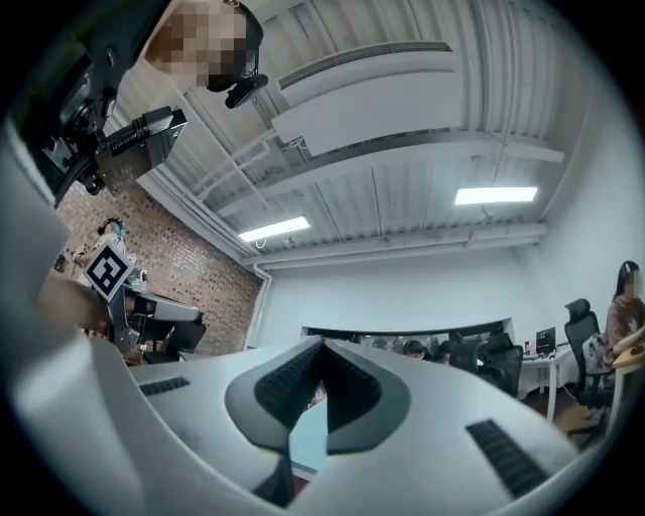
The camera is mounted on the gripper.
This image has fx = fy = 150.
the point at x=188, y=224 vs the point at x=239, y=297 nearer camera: the point at x=188, y=224
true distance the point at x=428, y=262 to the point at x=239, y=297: 11.4 ft
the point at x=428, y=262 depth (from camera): 7.2 ft
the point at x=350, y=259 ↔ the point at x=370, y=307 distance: 2.7 ft
